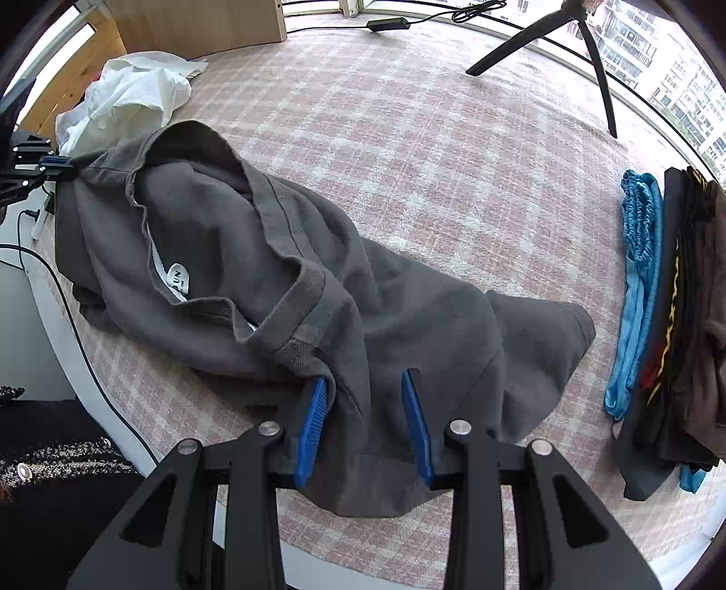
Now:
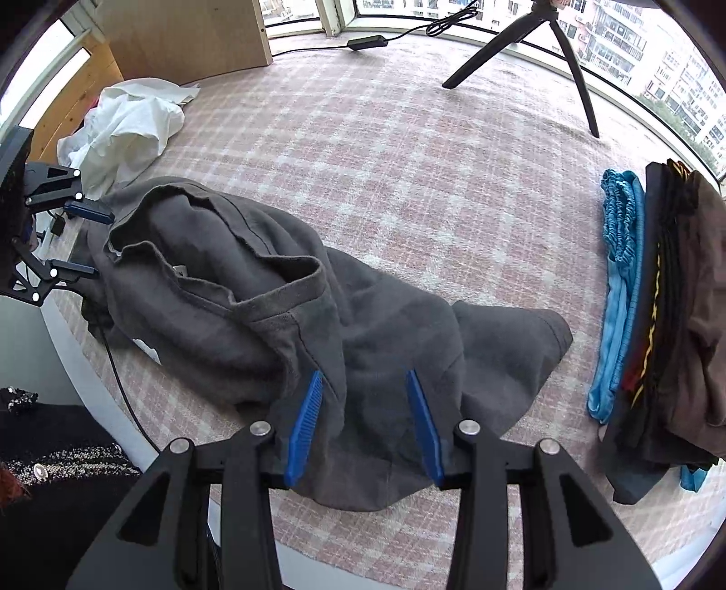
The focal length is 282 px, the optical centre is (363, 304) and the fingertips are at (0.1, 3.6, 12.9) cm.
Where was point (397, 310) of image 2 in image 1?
[428, 300]
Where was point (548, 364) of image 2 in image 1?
[576, 360]
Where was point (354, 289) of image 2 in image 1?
[381, 279]
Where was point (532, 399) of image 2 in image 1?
[560, 394]
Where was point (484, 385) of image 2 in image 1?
[519, 380]
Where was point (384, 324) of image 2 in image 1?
[414, 315]
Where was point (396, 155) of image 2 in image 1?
[422, 136]
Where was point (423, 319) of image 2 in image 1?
[458, 306]
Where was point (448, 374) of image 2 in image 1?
[489, 368]
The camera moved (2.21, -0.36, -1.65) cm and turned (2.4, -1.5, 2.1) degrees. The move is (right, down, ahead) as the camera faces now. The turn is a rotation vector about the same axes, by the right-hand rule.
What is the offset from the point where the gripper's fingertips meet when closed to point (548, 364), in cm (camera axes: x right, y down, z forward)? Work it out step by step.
Same point in image 1: (576, 360)
Lens distortion: too large to triangulate
Depth by eye ≈ 16.1 cm
Right of the camera ≈ 12.8 cm
Down from the camera ≈ 4.2 cm
From the fingertips = (right, down, depth) − fingertips = (12.8, 4.2, 16.1) − (0.1, 3.6, 12.9) = (12.7, 0.6, 3.2) cm
Would the fingertips close on that exact spot? no
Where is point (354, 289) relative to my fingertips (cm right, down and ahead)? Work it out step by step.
Same point in image 1: (381, 279)
Lens distortion: small
Corrected for the turn = (381, 279) rotated by (-2.4, 1.5, -2.1) degrees = (388, 290)
Shift in x = 388 − 354 = 34 px
Pixels from centre = 388 − 363 = 25 px
Depth = (focal length × move right − pixels from centre × move ahead) / shift = (282 × 2.21 − 25 × (-1.65)) / 34 = (623.22 − (-41.25)) / 34 = 664.47 / 34 = 19.5 cm
Right of the camera = (x − centre x) × depth / focal length = (354 − 363) × 19.5 / 282 = -0.6 cm
Down from the camera = (y − centre y) × depth / focal length = (289 − 304) × 19.5 / 282 = -1.0 cm
From the fingertips = (right, down, depth) − fingertips = (-0.6, -1.0, 19.5) − (0.1, 3.6, 12.9) = (-0.7, -4.6, 6.6) cm
Would the fingertips close on that exact spot? no
